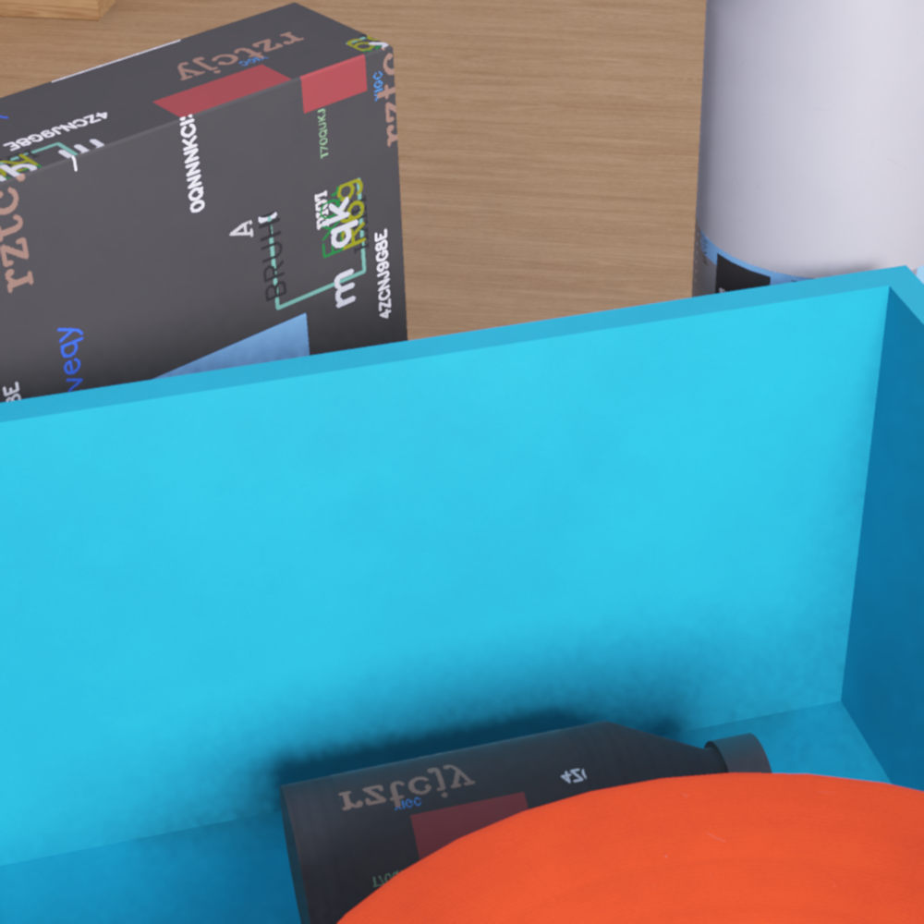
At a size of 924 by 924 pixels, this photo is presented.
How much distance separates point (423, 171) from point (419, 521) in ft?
6.53

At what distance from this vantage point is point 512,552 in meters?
0.59

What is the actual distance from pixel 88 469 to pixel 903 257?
0.864 feet

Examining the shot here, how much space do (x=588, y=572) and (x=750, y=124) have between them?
0.15 meters

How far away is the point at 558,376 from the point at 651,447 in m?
0.04

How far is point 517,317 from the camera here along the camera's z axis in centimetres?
220.6

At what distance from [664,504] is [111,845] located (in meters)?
0.21

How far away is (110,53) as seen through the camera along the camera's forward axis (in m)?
2.88

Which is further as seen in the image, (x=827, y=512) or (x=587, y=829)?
(x=827, y=512)

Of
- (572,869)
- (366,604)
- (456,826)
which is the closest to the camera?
(572,869)

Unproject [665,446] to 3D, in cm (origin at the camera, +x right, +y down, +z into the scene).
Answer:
(6.3, -0.5, 58.3)

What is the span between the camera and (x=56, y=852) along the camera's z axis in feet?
2.02

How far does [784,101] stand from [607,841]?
23.8 cm

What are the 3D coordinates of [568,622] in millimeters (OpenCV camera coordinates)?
(35, 52, 613)

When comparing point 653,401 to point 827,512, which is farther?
point 827,512

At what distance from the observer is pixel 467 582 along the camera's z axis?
0.59 m

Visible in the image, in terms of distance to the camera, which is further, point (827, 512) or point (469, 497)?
point (827, 512)

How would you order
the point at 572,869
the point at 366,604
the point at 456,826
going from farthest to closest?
1. the point at 366,604
2. the point at 456,826
3. the point at 572,869

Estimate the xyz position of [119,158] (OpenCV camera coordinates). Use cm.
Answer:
(-10.7, -9.5, 59.2)

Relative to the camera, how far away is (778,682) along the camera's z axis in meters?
0.65

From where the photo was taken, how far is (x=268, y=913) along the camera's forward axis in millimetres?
592

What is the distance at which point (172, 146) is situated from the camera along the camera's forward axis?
60.4cm

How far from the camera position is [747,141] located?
591 millimetres
